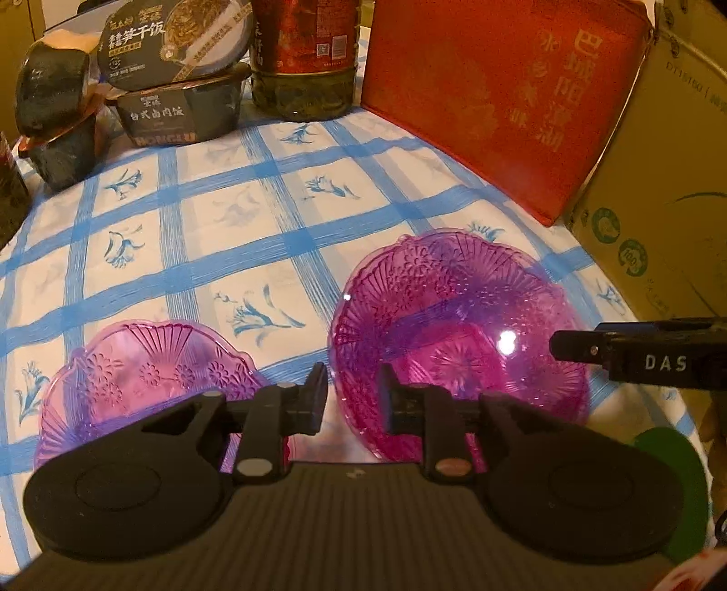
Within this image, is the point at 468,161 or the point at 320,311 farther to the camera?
the point at 468,161

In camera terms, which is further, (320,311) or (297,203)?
(297,203)

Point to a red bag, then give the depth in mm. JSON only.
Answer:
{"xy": [500, 91], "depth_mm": 293}

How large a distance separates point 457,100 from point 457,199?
12.6 centimetres

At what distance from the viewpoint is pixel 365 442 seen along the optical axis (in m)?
0.160

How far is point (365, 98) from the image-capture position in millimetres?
444

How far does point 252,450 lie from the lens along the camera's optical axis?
66 mm

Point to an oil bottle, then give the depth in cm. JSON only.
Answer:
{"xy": [309, 50], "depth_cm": 34.3}

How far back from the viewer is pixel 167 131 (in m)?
0.349

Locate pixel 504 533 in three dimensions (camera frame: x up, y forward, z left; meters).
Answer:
(-0.040, 0.041, -0.024)

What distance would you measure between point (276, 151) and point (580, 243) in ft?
1.238

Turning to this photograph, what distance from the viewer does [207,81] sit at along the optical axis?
0.311 m

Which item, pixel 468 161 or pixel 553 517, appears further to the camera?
pixel 468 161

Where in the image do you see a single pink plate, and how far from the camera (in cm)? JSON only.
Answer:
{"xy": [136, 382], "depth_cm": 19.7}

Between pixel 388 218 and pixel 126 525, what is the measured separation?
30.6 cm

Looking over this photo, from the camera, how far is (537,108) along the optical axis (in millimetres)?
274

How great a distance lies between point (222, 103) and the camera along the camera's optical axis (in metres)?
0.349

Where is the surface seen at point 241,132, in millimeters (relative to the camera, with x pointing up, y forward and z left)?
(202, 392, 148)

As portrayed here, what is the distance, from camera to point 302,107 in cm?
40.6

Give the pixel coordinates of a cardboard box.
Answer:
[659, 196]

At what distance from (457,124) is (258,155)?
23.9 cm
